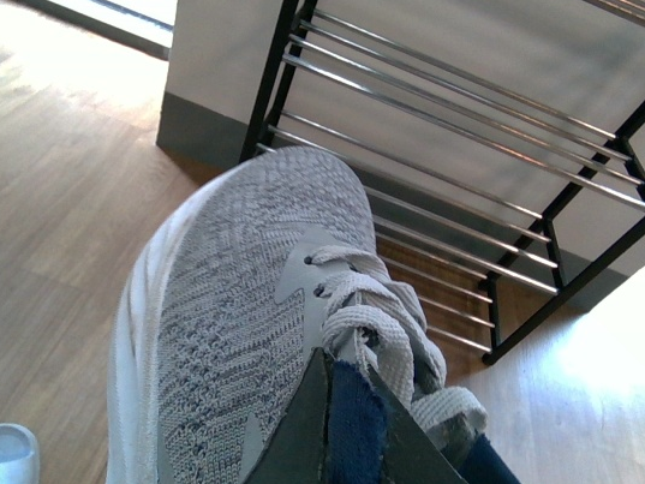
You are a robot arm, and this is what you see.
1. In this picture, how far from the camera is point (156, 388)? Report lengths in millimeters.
120 millimeters
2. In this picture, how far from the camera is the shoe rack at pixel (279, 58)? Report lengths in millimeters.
566 millimeters
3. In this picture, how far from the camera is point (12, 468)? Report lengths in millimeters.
454 millimeters
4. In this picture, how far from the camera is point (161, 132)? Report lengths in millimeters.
919 millimeters
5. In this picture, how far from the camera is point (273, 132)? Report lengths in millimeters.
752 millimeters
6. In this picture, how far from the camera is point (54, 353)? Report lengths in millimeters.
579 millimeters
